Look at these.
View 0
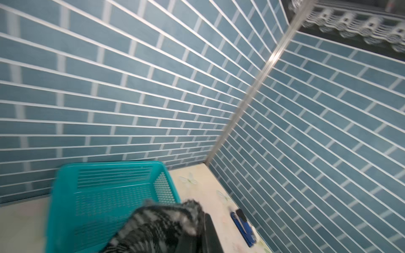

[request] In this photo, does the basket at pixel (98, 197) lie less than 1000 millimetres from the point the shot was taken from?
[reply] Yes
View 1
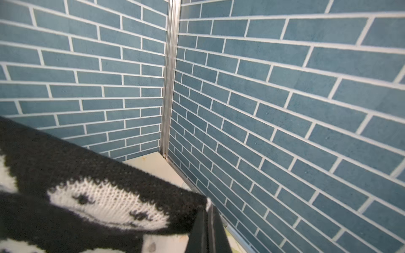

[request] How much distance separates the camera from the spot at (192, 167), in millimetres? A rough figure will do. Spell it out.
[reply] Six hundred twenty-seven millimetres
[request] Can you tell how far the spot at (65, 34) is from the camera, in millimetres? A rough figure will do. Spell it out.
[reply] Three hundred eighty-five millimetres
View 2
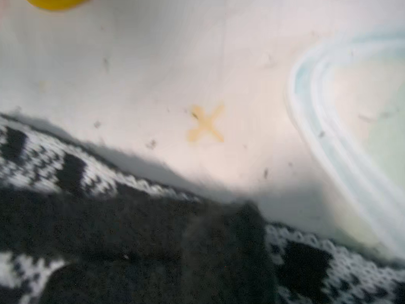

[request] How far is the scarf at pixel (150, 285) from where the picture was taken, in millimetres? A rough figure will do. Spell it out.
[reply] One hundred thirteen millimetres
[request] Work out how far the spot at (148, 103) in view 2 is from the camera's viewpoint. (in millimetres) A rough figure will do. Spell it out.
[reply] One hundred fifty-three millimetres
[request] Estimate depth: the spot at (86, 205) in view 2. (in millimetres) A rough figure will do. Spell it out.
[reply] One hundred forty-one millimetres
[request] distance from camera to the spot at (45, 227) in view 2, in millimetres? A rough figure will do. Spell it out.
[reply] One hundred forty-five millimetres
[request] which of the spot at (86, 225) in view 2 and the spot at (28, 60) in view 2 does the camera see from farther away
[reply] The spot at (28, 60) in view 2
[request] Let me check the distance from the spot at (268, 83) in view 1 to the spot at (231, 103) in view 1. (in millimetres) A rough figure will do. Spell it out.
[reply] One hundred sixteen millimetres
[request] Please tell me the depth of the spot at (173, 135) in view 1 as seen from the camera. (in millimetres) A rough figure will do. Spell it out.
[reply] Six hundred ninety millimetres
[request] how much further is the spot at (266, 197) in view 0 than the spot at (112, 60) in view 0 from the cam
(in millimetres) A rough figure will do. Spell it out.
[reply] Four hundred eight millimetres
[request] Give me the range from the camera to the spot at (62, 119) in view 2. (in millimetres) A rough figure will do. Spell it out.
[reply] One hundred seventy-six millimetres
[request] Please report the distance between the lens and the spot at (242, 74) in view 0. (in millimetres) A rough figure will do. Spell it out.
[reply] Six hundred seventy-two millimetres
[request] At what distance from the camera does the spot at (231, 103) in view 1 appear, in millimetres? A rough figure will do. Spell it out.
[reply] Four hundred twenty-seven millimetres
